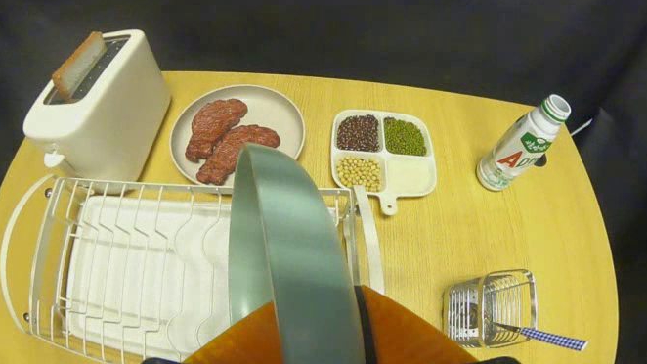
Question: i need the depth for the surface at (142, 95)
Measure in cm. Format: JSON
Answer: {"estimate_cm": 38.2}

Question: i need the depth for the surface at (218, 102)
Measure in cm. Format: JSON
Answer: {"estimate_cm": 47.3}

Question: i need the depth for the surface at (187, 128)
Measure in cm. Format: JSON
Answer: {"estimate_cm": 44.8}

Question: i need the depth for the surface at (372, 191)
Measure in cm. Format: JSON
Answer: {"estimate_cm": 42.6}

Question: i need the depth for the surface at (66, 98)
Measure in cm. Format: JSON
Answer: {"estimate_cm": 27.6}

